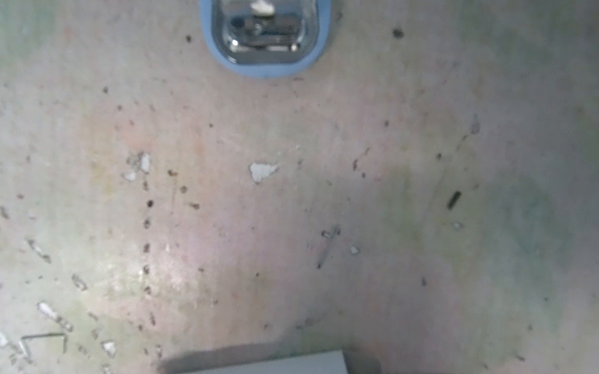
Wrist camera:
What's the depth to the spot at pixel <134, 231>? In cm, please. 8.7
The table at pixel <321, 200> — depth? In cm, please. 8.7
Tell me how far it is between the table at pixel <321, 200> and the spot at pixel <312, 219>. In cm, please. 0.5
Please give distance of the spot at pixel <571, 94> from the spot at pixel <500, 175>. In cm, please. 2.4
